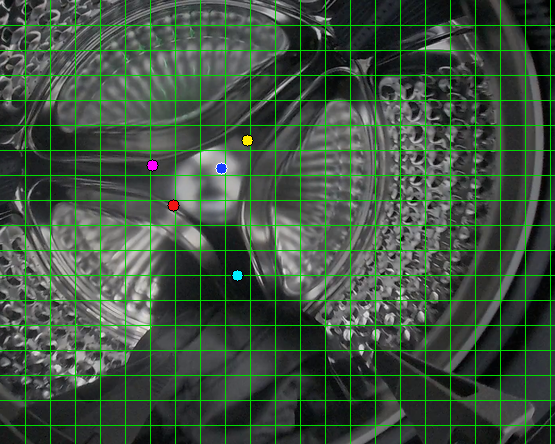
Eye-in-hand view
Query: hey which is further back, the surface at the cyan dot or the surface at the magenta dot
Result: surface at the cyan dot
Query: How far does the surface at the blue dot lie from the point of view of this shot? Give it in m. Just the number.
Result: 0.201
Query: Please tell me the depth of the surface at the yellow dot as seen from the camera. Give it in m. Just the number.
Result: 0.203
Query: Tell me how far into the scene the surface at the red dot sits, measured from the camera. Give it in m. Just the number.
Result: 0.203
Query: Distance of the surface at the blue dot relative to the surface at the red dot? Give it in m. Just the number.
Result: 0.063
